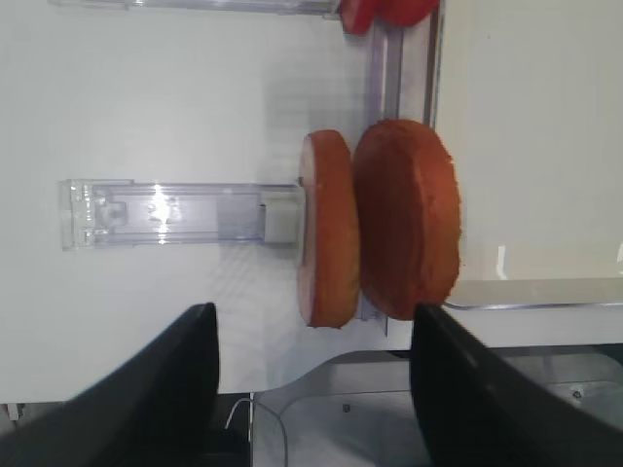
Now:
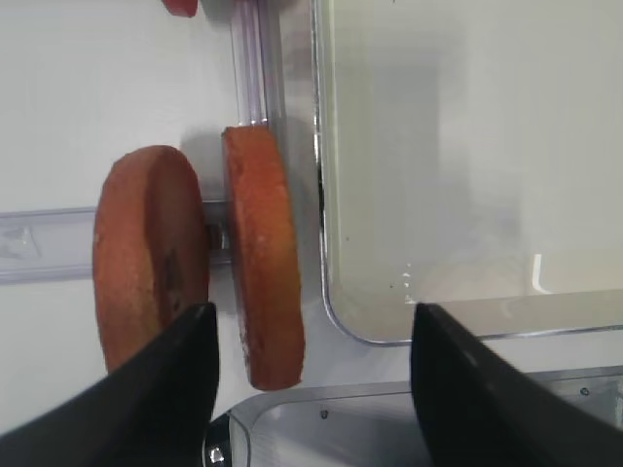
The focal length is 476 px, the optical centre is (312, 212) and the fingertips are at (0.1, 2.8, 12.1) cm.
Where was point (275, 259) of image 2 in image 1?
[447, 208]
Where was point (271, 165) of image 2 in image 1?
[438, 145]
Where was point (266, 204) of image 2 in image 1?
[438, 170]
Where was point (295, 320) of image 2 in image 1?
[455, 256]
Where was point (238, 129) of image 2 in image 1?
[398, 121]
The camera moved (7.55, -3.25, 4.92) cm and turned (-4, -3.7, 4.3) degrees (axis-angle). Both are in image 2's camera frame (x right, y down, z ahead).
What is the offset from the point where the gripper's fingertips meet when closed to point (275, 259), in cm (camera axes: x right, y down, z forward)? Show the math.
Same point in image 1: (447, 208)
Lens distortion: small
Without the rotation = (447, 208) rotated by (4, 3.7, -4.3) degrees = (479, 163)
Parallax in x = 479 − 275 = 204 px
Pixels from centre = 479 − 312 = 167 px
Depth = (focal length × move right − pixels from centre × move ahead) ÷ parallax = (476 × 7.55 − 167 × 4.92) ÷ 204 = (3593.8 − 821.64) ÷ 204 = 2772.16 ÷ 204 = 13.6 cm
Right of the camera = (x − centre x) × depth ÷ focal length = (275 − 312) × 13.6 ÷ 476 = -1.1 cm
Down from the camera = (y − centre y) × depth ÷ focal length = (259 − 212) × 13.6 ÷ 476 = 1.3 cm
Offset = (right, down, depth) − fingertips = (-1.1, 1.3, 13.6) − (0.1, 2.8, 12.1) = (-1.2, -1.5, 1.5) cm
Between the fingers? no
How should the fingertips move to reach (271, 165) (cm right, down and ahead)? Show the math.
Same point in image 1: (438, 145)
Lens distortion: small
Without the rotation = (438, 145) rotated by (4, 3.7, -4.3) degrees = (467, 98)
Parallax in x = 467 − 271 = 196 px
Pixels from centre = 467 − 312 = 155 px
Depth = (focal length × move right − pixels from centre × move ahead) ÷ parallax = (476 × 7.55 − 155 × 4.92) ÷ 196 = (3593.8 − 762.6) ÷ 196 = 2831.2 ÷ 196 = 14.4 cm
Right of the camera = (x − centre x) × depth ÷ focal length = (271 − 312) × 14.4 ÷ 476 = -1.2 cm
Down from the camera = (y − centre y) × depth ÷ focal length = (165 − 212) × 14.4 ÷ 476 = -1.4 cm
Offset = (right, down, depth) − fingertips = (-1.2, -1.4, 14.4) − (0.1, 2.8, 12.1) = (-1.3, -4.2, 2.3) cm
Between the fingers? no
